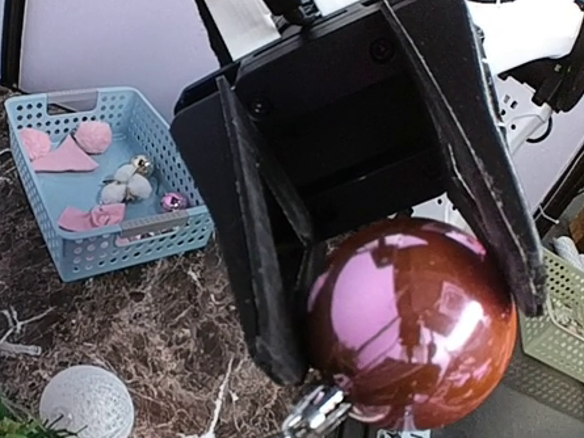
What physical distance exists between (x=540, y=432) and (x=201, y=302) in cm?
50.3

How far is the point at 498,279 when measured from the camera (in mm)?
85

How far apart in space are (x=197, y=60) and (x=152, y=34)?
0.090 m

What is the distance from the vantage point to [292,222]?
13.2 centimetres

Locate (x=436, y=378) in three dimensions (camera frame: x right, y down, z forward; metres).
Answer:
(0.028, 0.030, 0.080)

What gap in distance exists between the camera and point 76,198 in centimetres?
53.7

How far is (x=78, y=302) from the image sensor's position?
1.412 feet

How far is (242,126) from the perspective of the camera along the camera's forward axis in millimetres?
118

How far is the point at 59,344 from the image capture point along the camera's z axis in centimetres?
38.6

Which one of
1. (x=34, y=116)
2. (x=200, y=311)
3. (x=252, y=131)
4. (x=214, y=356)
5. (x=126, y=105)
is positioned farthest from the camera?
(x=126, y=105)

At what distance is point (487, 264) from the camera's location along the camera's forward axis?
0.280 ft

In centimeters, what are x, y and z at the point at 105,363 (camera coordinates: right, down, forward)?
(-17.7, 14.0, 39.2)

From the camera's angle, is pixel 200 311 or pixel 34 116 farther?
pixel 34 116

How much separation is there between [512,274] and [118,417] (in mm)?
193

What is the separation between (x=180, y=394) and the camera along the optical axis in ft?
1.313

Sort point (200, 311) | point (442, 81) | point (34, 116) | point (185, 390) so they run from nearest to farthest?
point (442, 81)
point (185, 390)
point (200, 311)
point (34, 116)

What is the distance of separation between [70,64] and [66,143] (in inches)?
9.04

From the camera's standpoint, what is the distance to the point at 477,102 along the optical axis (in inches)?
3.44

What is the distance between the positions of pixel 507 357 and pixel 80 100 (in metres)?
0.655

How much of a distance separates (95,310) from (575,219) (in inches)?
151.18

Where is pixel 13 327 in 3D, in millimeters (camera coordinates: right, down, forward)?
(-273, 107, 376)

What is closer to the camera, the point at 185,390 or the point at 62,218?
the point at 185,390
